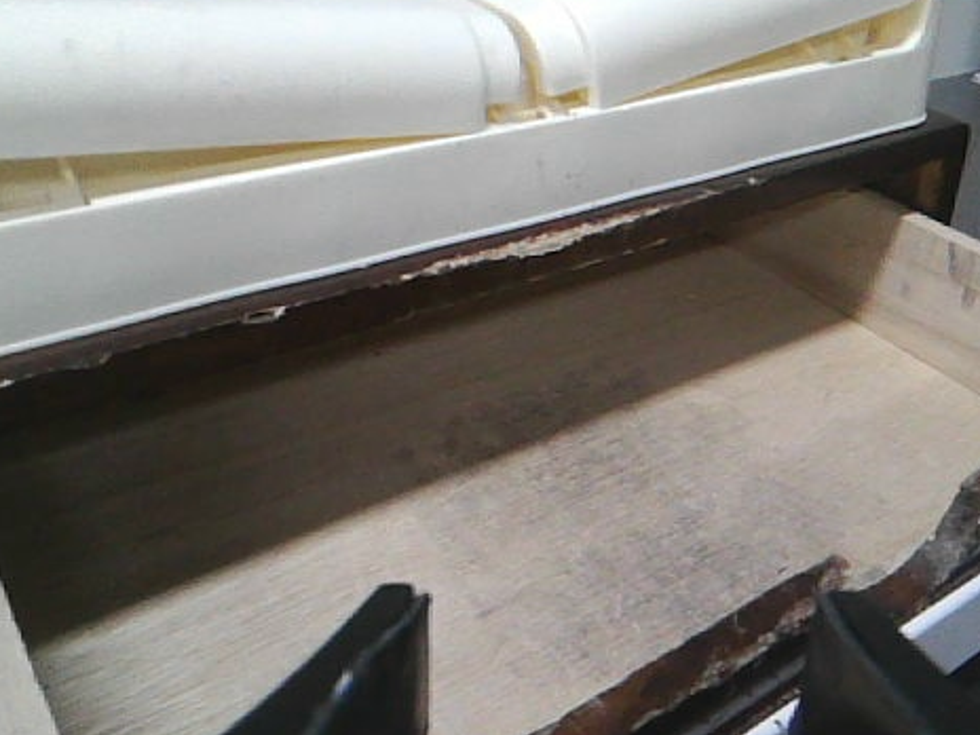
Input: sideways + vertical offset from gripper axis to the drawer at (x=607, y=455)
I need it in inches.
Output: The gripper should go 0.1 inches to the left and 3.0 inches down.
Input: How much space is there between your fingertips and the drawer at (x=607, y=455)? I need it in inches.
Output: The gap is 8.9 inches.
